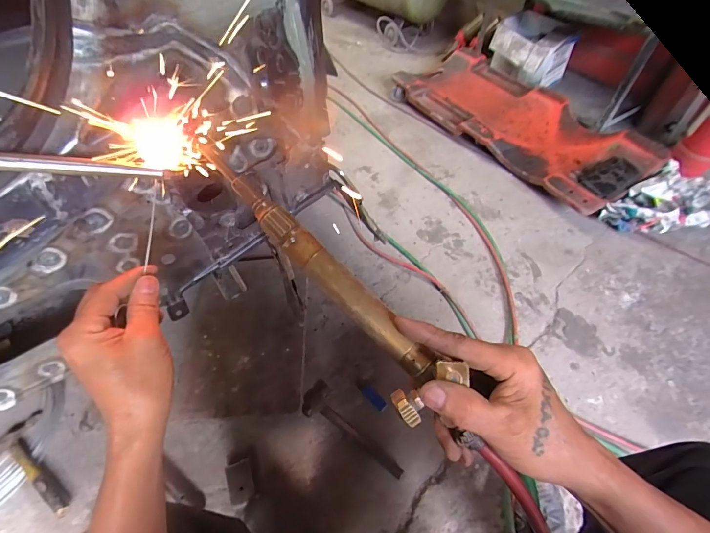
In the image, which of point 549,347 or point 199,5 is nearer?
point 199,5

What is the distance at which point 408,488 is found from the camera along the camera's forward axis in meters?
0.746

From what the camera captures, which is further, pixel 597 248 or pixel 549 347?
pixel 597 248

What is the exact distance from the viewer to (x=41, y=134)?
0.288 metres

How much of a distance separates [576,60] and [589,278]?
1.055m

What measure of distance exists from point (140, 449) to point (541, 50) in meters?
1.729

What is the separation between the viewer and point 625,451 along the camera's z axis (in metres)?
0.782

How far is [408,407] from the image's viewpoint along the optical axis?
27.5cm

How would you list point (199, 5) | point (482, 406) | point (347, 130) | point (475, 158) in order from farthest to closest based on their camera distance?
point (347, 130), point (475, 158), point (199, 5), point (482, 406)

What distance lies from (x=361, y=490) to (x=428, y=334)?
0.632m

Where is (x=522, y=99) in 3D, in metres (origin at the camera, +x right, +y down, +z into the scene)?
(0.646, -0.644, 1.404)

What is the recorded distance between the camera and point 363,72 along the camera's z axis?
1.823 m

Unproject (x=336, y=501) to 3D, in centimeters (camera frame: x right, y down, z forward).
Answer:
(-3.7, 47.1, 73.1)

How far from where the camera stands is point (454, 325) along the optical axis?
37.24 inches

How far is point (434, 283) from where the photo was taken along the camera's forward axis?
102.1 centimetres

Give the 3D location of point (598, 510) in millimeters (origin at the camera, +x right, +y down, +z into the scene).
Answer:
(174, 174, 260)

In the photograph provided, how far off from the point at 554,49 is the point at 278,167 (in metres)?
1.455

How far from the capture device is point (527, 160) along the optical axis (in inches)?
50.47

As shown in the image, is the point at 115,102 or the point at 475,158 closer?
the point at 115,102

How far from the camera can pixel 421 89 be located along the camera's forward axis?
1.516m

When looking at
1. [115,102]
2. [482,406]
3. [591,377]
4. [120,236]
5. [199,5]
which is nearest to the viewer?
[482,406]

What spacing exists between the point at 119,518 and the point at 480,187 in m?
1.262

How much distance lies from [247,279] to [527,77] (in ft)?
4.565
